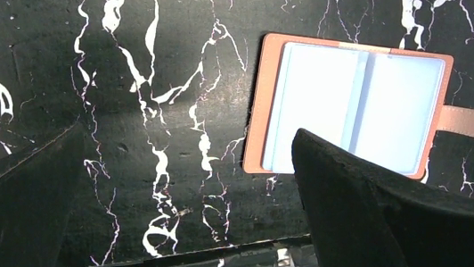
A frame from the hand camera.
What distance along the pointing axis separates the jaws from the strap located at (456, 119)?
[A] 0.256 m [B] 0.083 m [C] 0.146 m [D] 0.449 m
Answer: B
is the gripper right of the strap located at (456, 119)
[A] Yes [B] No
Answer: B
